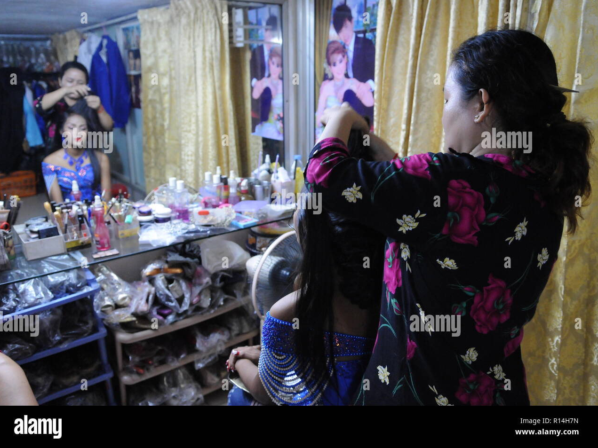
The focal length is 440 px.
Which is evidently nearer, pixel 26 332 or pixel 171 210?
pixel 26 332

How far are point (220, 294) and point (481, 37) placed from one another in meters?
1.48

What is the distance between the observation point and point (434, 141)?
1.82 metres

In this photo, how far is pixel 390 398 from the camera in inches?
37.3

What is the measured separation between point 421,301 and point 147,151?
1349 mm

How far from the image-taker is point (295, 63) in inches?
88.0

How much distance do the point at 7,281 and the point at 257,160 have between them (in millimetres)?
1223

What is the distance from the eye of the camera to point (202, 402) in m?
1.95

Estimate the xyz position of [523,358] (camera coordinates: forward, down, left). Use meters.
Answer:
(1.67, 0.51, -0.85)

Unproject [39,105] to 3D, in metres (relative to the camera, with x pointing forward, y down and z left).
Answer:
(1.51, -0.41, 0.90)

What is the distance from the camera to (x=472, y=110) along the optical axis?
827 mm

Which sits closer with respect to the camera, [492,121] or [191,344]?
[492,121]

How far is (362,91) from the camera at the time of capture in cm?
208

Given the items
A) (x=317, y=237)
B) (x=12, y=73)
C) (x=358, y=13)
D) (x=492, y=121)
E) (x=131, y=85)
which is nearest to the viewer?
(x=492, y=121)

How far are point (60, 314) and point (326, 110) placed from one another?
1.23 metres

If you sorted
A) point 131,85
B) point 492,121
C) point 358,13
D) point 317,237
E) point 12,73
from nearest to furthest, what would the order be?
1. point 492,121
2. point 317,237
3. point 12,73
4. point 131,85
5. point 358,13

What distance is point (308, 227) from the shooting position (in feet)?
3.36

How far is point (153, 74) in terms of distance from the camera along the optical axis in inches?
68.9

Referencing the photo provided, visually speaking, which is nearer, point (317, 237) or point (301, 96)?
point (317, 237)

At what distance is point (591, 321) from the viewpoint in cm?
151

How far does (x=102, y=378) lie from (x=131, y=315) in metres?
0.26

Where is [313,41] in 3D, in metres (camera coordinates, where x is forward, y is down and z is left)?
(2.21, -0.92, -0.07)

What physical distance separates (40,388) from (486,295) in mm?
1540
